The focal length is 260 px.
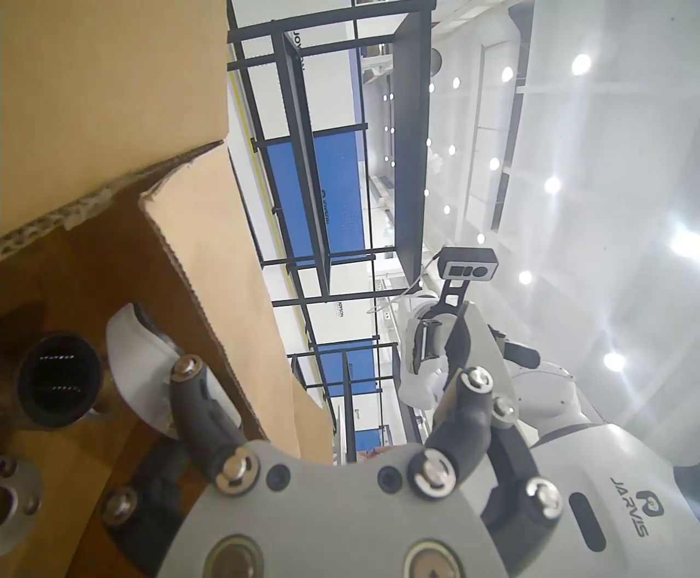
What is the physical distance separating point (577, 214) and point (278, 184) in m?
4.634

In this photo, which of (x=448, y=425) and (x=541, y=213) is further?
(x=541, y=213)

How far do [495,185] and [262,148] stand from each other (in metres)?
4.382

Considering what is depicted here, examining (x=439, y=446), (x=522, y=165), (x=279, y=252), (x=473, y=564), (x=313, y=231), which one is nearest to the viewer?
(x=473, y=564)

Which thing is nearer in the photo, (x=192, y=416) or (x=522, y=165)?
(x=192, y=416)

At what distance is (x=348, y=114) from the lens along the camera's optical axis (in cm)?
237.6

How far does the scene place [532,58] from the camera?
144.27 inches

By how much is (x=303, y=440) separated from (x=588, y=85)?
5.557 metres

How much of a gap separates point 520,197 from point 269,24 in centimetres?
539.4

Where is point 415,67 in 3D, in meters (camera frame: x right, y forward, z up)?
(0.200, 0.614, 0.556)

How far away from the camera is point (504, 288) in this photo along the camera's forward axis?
523.7 centimetres

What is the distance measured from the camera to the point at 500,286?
528.0cm

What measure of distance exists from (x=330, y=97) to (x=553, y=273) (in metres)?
4.791

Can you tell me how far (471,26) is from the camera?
426.3 cm

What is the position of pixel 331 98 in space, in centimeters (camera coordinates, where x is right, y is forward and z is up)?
(-2.5, 229.4, 175.5)

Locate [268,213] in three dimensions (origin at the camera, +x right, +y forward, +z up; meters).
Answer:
(-0.726, 2.858, 0.881)

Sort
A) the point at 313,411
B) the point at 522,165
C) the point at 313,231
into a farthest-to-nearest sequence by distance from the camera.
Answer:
the point at 522,165, the point at 313,231, the point at 313,411

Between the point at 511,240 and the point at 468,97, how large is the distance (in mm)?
2891

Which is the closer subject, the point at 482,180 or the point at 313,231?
the point at 313,231

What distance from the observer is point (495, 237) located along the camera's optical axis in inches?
201.47

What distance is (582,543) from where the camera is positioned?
0.282 m

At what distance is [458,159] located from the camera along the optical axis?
529.8cm

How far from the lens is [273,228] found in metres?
2.999
